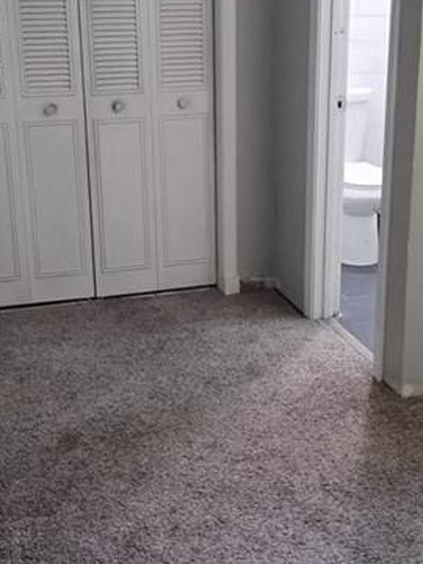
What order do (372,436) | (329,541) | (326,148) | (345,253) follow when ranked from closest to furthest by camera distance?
(329,541), (372,436), (326,148), (345,253)

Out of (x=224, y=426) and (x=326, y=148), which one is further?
(x=326, y=148)

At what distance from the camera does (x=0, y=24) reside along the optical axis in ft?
11.4

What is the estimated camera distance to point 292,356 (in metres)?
3.36

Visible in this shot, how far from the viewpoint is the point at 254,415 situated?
9.55 feet

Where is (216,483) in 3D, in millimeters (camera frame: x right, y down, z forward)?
(16, 581, 2526)

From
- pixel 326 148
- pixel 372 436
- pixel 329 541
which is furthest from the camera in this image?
pixel 326 148

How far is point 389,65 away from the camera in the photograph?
2.80 meters

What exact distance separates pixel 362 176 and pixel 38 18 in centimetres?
175

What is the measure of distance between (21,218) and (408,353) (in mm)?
1742

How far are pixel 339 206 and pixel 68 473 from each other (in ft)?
5.37

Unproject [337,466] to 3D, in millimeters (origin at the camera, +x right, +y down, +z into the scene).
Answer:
(377, 548, 2609)

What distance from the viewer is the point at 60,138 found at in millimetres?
3671

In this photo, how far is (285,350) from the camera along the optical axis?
341 cm

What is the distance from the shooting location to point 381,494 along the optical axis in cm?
247

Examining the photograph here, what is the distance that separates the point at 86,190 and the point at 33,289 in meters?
0.50

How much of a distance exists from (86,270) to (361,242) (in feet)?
4.65

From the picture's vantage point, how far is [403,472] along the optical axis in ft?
8.46

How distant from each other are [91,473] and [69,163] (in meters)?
1.58

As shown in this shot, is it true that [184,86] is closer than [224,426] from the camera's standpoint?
No

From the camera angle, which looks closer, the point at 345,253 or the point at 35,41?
the point at 35,41

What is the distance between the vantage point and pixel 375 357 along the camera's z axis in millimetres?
3154

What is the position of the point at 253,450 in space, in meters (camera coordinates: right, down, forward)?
(0.13, 0.52, 2.70)
